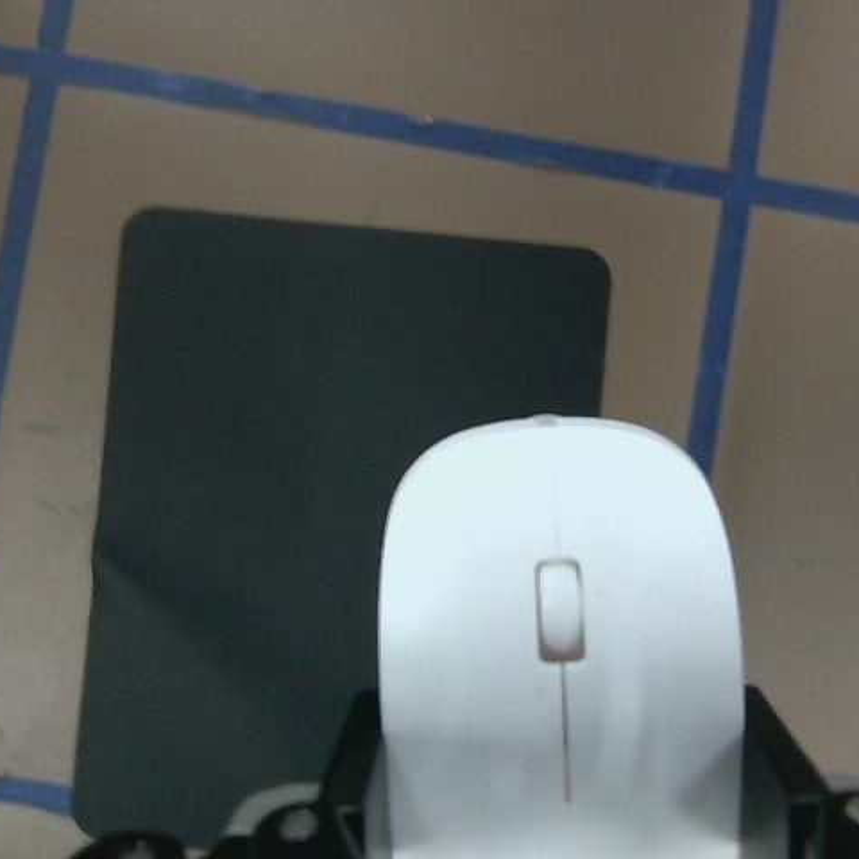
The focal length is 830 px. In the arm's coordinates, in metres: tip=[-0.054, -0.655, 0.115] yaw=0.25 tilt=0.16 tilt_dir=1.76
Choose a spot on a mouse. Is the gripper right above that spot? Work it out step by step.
Mouse: at (561, 607)
Going straight down, the gripper lands at: (557, 734)
Gap right in the image ~ -0.001 m
Gap up in the image ~ 0.028 m
Image right, in the arm's axes = (cos(yaw), sin(yaw)) = (cos(0.25), sin(0.25)) = (0.969, 0.247)
Image up, in the arm's axes = (-sin(yaw), cos(yaw)) = (-0.247, 0.969)
Move = gap right * image right + gap up * image up = -0.001 * (0.969, 0.247) + 0.028 * (-0.247, 0.969) = (-0.008, 0.027) m
Goal = tip + move = (-0.054, -0.655) + (-0.008, 0.027) = (-0.062, -0.628) m
Length of the move = sqrt((-0.008)**2 + 0.027**2) = 0.028 m
Lined up (within 0.02 m)? 0.028 >= 0.02, so no
